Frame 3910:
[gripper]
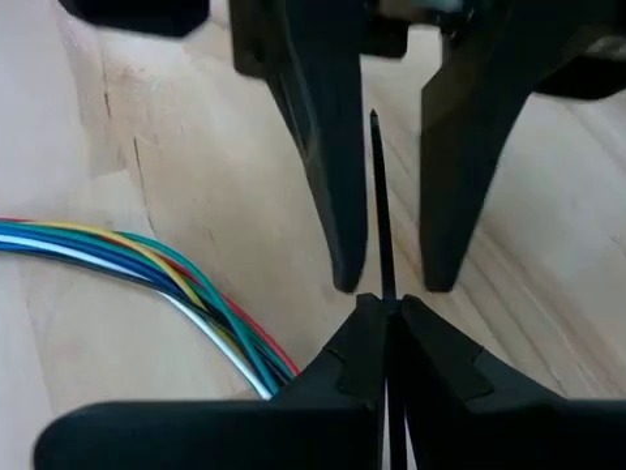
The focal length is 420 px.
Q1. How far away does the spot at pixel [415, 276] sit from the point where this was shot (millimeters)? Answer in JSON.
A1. {"value_mm": 185}

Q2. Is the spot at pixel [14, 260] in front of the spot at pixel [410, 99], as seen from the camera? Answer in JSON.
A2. {"value": true}

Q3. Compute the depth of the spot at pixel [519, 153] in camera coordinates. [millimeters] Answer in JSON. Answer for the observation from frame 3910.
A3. {"value_mm": 228}

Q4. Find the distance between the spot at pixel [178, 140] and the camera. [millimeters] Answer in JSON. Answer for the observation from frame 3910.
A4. {"value_mm": 213}

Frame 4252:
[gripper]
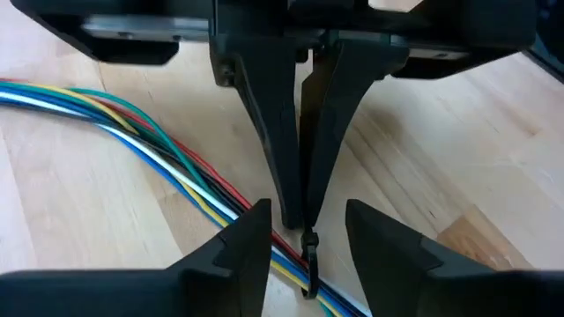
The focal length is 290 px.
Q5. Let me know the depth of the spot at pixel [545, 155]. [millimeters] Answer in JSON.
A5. {"value_mm": 206}

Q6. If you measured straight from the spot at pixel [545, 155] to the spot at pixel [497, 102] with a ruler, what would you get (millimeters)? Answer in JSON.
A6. {"value_mm": 51}

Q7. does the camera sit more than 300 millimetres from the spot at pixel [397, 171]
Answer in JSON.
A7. {"value": false}

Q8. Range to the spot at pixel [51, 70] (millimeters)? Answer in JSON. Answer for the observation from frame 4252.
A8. {"value_mm": 166}

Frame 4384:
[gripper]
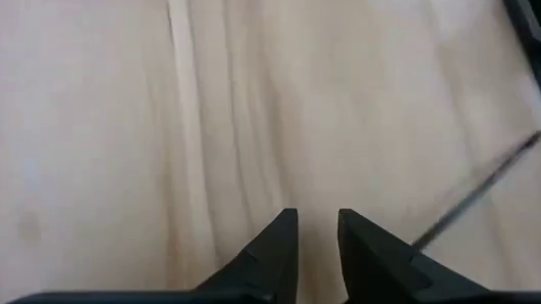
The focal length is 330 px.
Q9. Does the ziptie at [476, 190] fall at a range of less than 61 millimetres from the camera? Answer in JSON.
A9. {"value": false}

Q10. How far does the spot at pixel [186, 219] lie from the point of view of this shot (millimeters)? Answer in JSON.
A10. {"value_mm": 111}

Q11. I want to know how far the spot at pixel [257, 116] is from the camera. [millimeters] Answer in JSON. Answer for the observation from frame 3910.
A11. {"value_mm": 223}

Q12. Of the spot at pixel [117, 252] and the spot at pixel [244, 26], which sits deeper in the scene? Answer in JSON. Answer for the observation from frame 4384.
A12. {"value": "spot at pixel [244, 26]"}

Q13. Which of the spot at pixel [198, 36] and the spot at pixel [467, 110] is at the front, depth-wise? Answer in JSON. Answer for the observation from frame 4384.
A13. {"value": "spot at pixel [198, 36]"}

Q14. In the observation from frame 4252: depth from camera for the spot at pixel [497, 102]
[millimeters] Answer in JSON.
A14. {"value_mm": 225}

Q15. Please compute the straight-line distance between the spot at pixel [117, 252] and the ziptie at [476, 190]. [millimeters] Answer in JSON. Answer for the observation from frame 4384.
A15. {"value_mm": 154}

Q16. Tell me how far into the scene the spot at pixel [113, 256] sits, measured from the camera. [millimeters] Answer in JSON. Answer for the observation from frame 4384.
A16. {"value_mm": 102}

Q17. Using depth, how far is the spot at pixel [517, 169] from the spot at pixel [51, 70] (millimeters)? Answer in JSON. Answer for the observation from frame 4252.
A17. {"value_mm": 306}

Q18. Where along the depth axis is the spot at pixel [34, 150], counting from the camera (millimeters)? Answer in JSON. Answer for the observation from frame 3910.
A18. {"value_mm": 202}

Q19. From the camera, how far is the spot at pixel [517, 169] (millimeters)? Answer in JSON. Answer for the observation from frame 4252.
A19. {"value_mm": 196}

